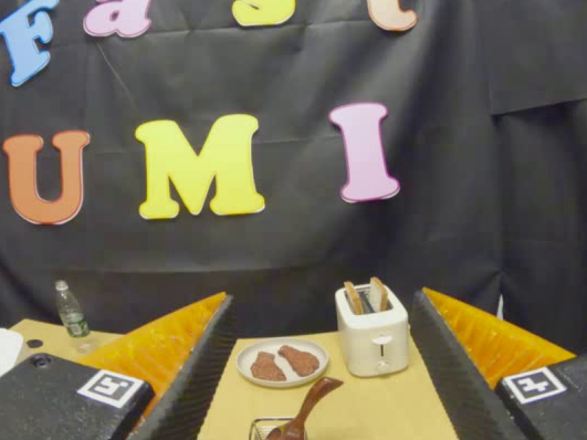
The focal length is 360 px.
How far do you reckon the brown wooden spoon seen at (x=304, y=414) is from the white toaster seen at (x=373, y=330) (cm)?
25.1
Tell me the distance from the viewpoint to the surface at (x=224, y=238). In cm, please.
95.0
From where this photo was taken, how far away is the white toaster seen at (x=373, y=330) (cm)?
62.6
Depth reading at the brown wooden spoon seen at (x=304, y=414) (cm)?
42.7
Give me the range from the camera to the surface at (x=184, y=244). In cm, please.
94.0
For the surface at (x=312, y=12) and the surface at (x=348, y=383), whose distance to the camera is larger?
surface at (x=312, y=12)
